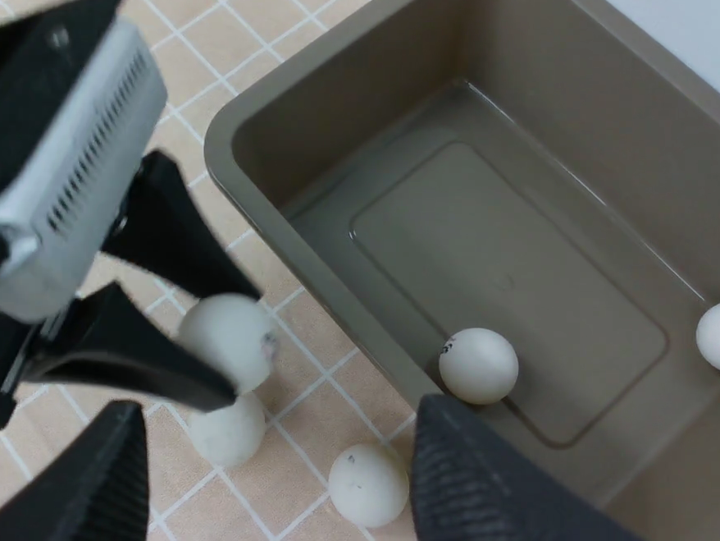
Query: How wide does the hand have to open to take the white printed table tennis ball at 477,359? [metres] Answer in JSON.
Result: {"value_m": 0.040}
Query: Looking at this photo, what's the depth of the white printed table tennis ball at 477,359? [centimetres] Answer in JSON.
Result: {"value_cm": 38.5}
